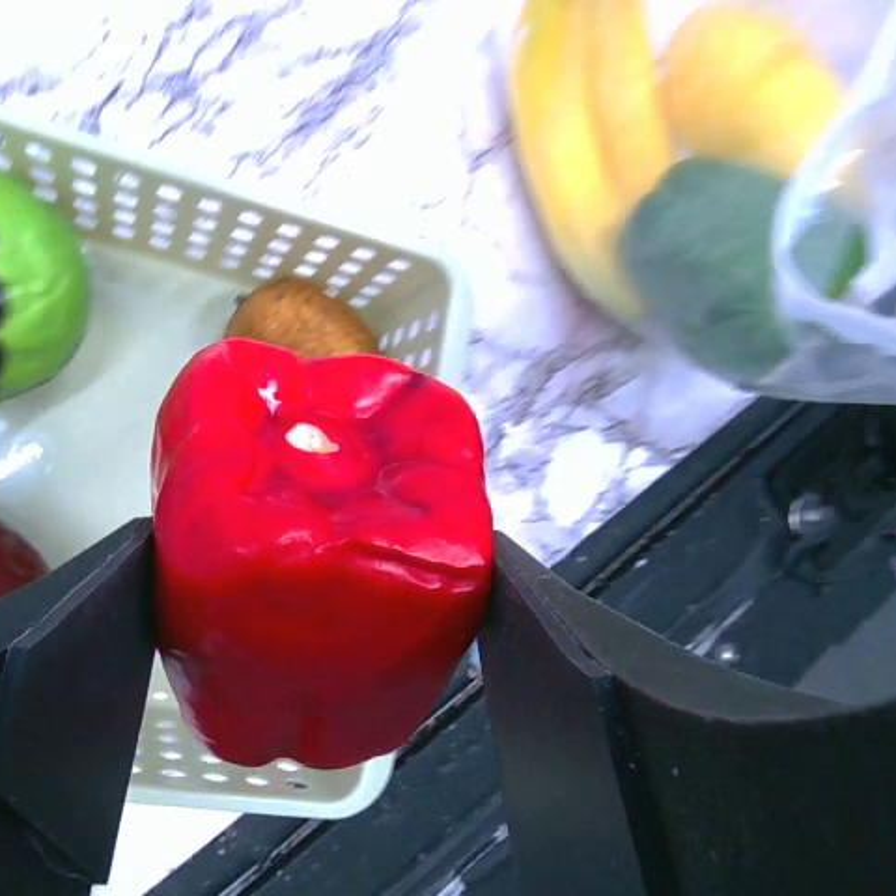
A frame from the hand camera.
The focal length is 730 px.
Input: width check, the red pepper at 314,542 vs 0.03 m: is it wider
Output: Yes.
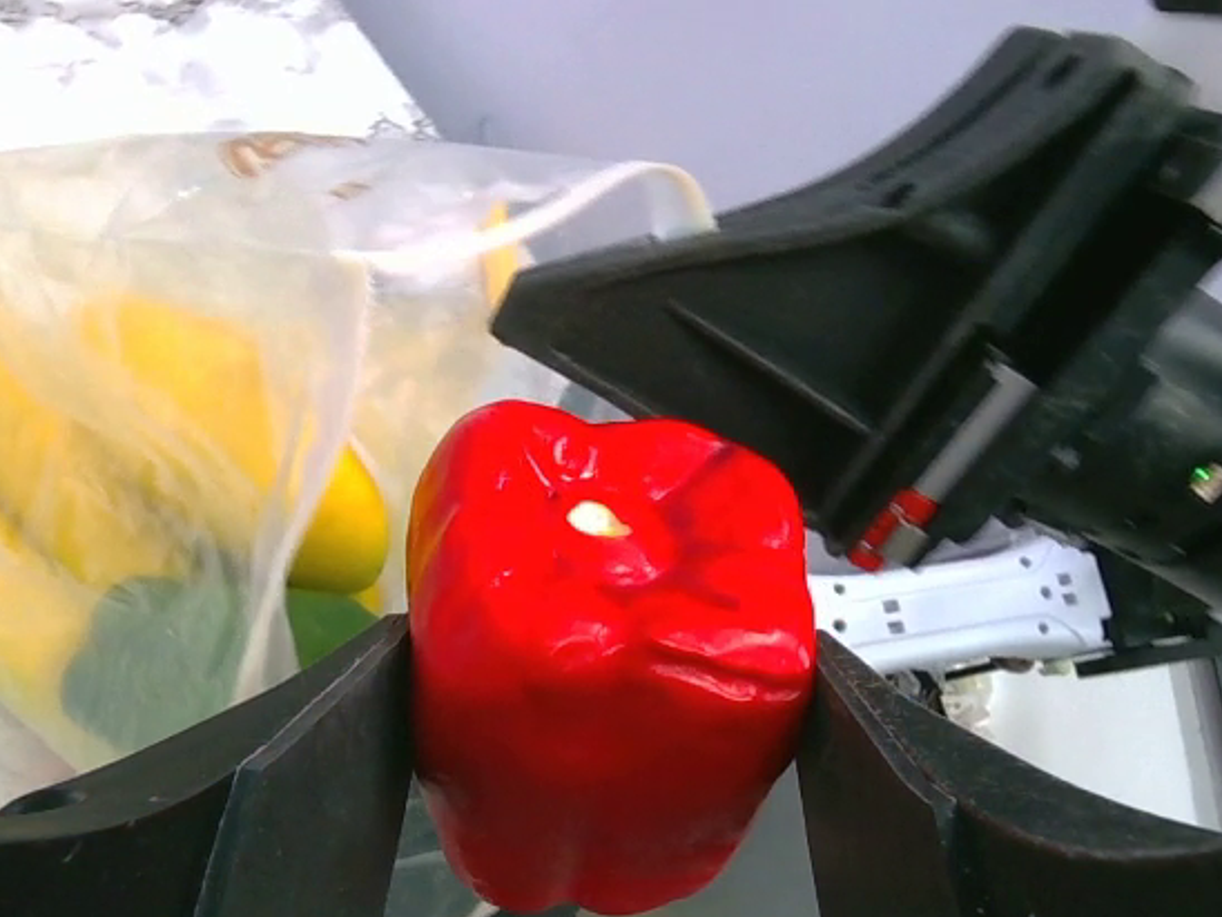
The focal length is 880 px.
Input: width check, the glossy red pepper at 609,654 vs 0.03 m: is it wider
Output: Yes.
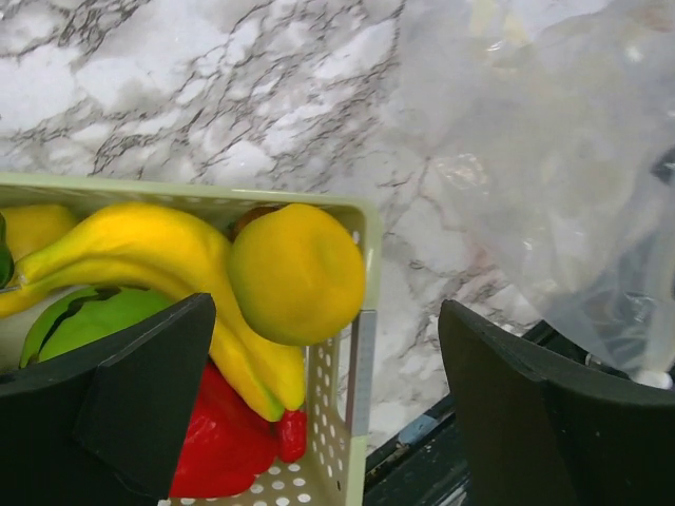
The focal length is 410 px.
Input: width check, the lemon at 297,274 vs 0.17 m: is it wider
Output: No.
